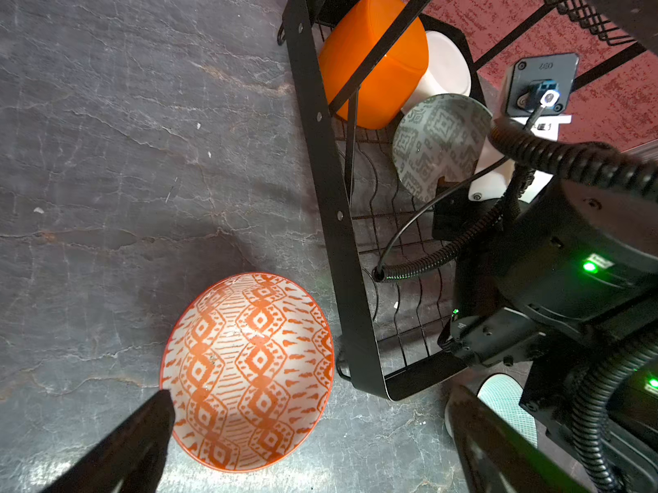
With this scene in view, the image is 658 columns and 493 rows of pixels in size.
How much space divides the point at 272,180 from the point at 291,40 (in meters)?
0.147

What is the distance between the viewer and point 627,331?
13.9cm

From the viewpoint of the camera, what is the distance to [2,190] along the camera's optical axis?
0.185 metres

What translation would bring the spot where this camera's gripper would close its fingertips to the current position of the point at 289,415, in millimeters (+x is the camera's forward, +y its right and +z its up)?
(112, -23, -67)

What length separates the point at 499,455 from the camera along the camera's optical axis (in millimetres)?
73

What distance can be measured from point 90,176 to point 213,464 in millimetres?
223

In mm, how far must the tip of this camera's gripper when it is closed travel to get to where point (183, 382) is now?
134

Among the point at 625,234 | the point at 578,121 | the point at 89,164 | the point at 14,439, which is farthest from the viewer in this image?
the point at 578,121

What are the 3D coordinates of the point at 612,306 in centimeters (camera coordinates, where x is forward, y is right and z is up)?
(12.9, 12.3, -2.4)

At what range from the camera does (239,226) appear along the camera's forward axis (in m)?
0.268

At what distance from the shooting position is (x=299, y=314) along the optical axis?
225 millimetres

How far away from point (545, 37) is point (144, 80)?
0.657 meters

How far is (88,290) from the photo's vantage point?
7.86 inches

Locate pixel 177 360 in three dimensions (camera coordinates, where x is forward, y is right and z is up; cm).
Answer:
(17.5, -9.9, -7.0)

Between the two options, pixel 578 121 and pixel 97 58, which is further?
pixel 578 121

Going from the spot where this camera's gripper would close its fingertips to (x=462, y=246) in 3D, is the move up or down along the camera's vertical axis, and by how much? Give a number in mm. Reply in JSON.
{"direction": "up", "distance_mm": 51}

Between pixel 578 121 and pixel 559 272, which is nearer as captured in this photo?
pixel 559 272

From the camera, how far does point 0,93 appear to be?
0.639 ft

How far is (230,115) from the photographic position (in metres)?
0.287

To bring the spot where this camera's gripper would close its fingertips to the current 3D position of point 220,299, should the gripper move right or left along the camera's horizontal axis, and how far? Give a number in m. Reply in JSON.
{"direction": "left", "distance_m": 0.074}

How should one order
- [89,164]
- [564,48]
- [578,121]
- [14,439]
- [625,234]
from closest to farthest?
[625,234] → [14,439] → [89,164] → [564,48] → [578,121]

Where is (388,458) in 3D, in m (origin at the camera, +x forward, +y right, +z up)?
(0.301, 0.062, -0.210)

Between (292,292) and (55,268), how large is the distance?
0.177 meters

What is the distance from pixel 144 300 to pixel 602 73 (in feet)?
1.621

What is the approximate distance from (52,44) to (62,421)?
0.280 metres

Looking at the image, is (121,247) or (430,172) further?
(430,172)

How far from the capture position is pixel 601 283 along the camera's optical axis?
122mm
